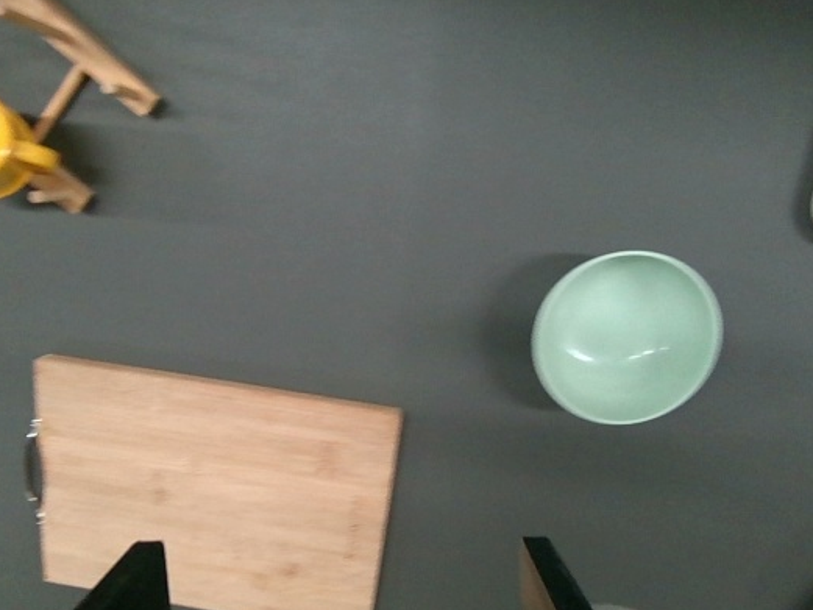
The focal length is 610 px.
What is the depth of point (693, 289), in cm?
44.2
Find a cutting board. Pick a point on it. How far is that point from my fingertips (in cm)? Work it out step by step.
Where the fingertips would meet: pixel (346, 578), depth: about 16.4 cm
Cutting board: pixel (262, 484), depth: about 55.3 cm
Ahead = object depth - fingertip depth = 55.3 - 16.4 = 38.9 cm
Right of the fingertips: about -10.0 cm
Down from the fingertips: about 6.1 cm
Distance = sqrt(ahead^2 + right^2 + down^2) = sqrt(38.9^2 + (-10.0)^2 + 6.1^2) = 40.6 cm
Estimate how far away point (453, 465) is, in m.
0.547
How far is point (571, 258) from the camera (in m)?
0.490
